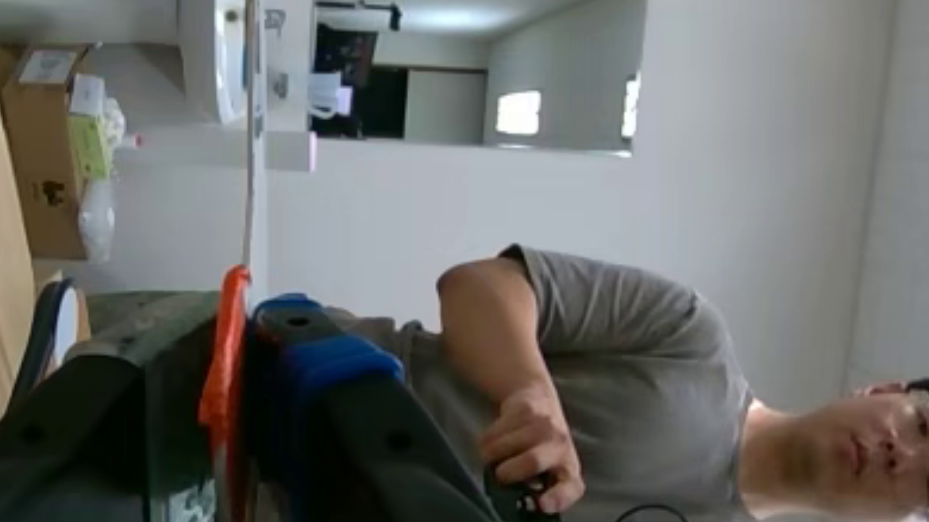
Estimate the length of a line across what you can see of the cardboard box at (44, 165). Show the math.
Physical size ≈ 46.9 cm
Opposite edges: (44, 46), (44, 256)
Size in pixels = 256 − 46 = 210 px
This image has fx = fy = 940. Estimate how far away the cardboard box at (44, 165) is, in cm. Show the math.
Depth = focal length × physical size ÷ size in pixels = 940 × 46.9 ÷ 210 = 209.9 cm
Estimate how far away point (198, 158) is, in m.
2.21
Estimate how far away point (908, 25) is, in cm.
211.3
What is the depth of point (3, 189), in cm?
54.9
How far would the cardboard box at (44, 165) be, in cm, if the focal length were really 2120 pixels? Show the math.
Depth = focal length × physical size ÷ size in pixels = 2120 × 46.9 ÷ 210 = 473.5 cm
